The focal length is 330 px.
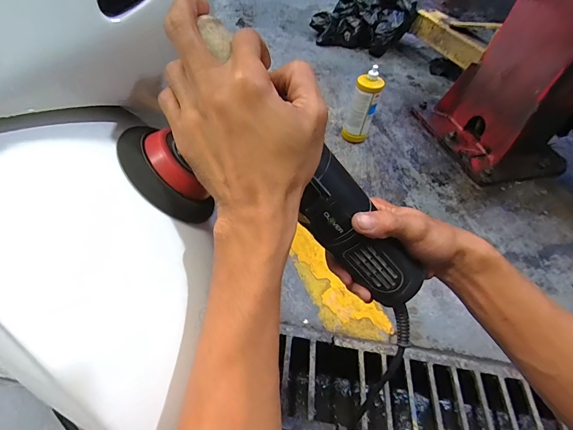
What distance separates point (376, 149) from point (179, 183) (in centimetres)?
103.9

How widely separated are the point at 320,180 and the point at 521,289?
223mm

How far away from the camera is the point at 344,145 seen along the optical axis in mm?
1196

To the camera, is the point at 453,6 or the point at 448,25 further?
the point at 453,6

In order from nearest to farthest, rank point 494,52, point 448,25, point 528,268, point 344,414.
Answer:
1. point 344,414
2. point 528,268
3. point 494,52
4. point 448,25

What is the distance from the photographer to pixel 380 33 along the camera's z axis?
1.605m

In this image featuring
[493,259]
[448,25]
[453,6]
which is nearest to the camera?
[493,259]

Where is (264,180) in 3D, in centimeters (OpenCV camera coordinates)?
(-1.6, -2.2, 22.0)

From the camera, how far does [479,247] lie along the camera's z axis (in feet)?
1.076

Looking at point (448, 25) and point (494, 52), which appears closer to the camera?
point (494, 52)

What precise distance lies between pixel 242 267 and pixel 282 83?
0.129 meters

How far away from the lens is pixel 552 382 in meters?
0.328

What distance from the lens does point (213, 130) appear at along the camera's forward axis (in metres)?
0.215

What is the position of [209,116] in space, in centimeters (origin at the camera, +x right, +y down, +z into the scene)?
(-5.0, -6.2, 21.3)

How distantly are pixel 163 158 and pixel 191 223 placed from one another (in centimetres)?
5.7

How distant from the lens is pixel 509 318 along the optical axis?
33.3cm

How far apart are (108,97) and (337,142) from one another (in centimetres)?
100.0

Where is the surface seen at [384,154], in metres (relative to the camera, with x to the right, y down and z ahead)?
(0.324, -0.204, 1.195)

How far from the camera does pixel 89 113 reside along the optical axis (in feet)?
0.899

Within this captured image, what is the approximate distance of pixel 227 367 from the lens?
0.661 ft

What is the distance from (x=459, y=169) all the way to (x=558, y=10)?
0.444 m

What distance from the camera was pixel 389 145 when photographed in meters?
1.228

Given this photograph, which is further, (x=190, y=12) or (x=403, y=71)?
(x=403, y=71)
